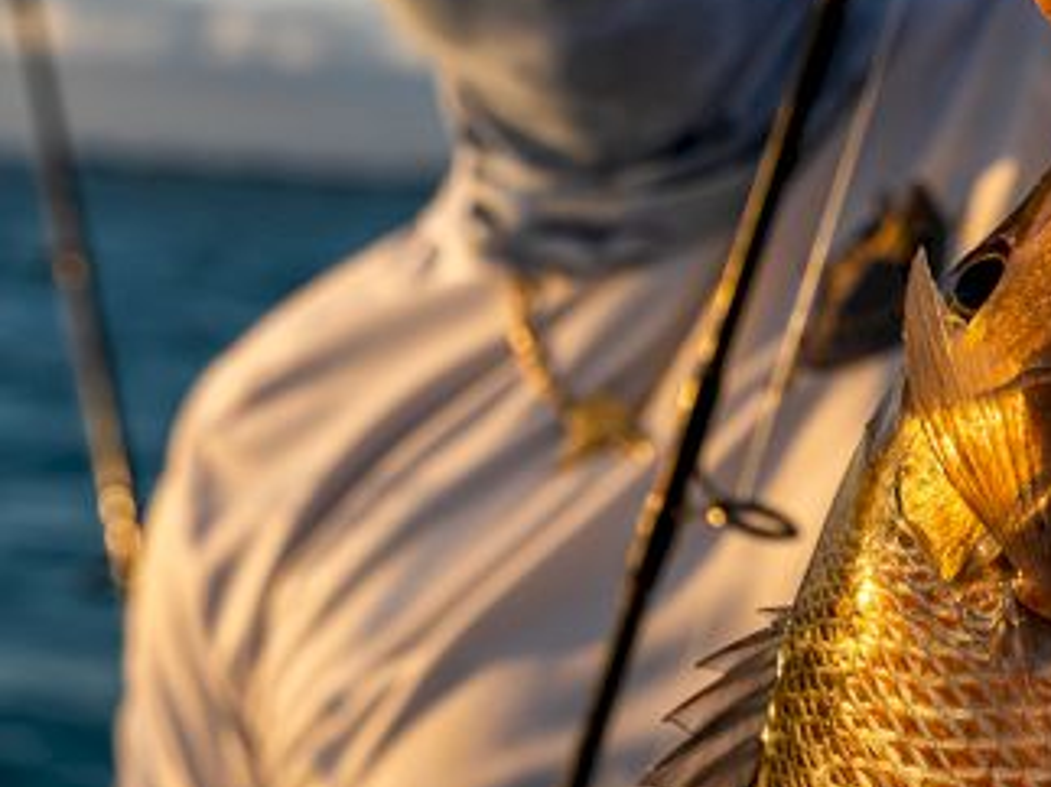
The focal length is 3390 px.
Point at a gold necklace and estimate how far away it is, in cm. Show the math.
Position in the image: (567, 404)
Edges: (505, 297), (629, 456)
Apparent size = sqrt((629 - 505)**2 + (456 - 297)**2) = 202 px
Physical size ~ 7.4 cm
Distance from the camera = focal length * physical size / apparent size = 3390 * 7.4 / 202 = 124.2 cm
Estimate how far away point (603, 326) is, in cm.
126.0
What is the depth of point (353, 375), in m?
1.343
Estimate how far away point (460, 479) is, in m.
1.270
